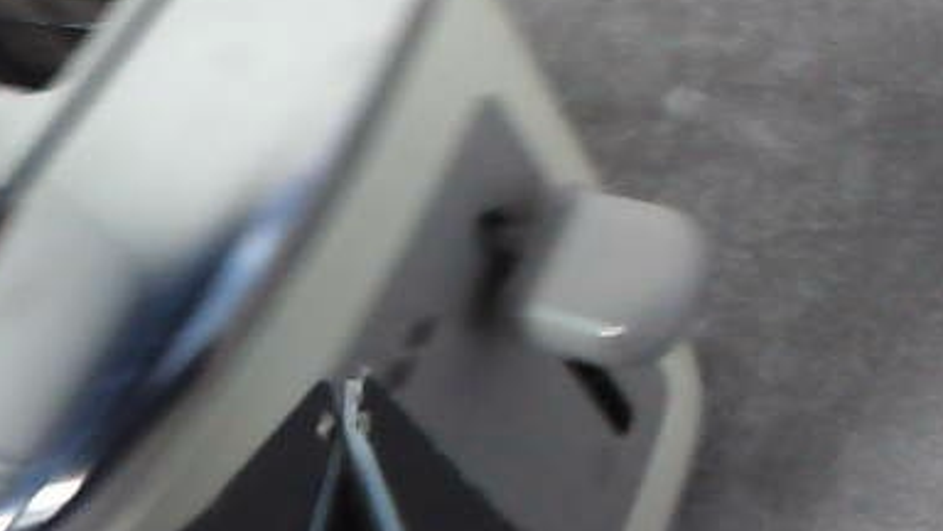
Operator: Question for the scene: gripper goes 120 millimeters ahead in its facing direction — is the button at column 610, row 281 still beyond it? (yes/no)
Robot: No
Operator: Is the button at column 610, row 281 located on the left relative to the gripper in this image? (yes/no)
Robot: No
